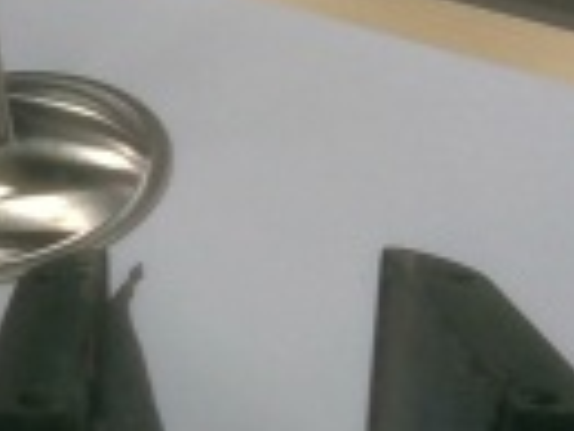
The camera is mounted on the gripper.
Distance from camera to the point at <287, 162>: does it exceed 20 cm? Yes.
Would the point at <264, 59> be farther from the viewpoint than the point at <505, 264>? Yes.
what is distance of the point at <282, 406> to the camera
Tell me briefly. Roughly 31.1 cm.
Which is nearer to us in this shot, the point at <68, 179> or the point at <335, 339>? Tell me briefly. The point at <335, 339>, it seems.
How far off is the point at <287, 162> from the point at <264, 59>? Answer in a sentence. They're about 8.3 cm apart.
